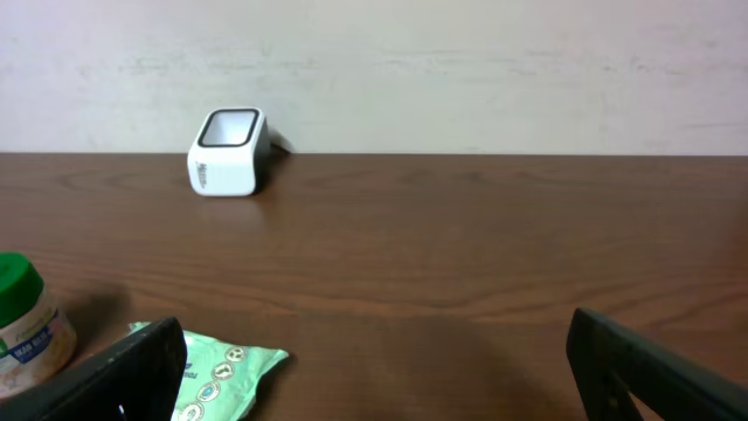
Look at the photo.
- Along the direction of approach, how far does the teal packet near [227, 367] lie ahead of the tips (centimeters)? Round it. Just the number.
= 11
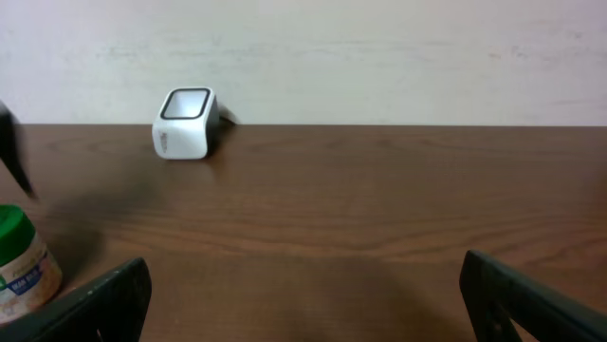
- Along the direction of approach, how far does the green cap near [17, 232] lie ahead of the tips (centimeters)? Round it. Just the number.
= 13
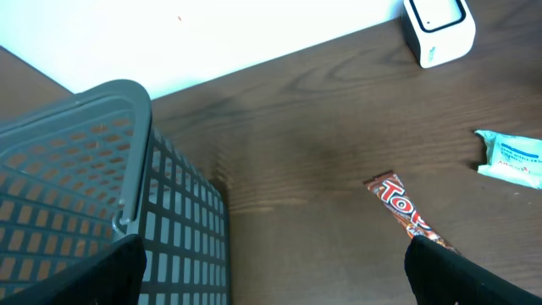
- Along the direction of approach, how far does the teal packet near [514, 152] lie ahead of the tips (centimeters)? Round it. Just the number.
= 27
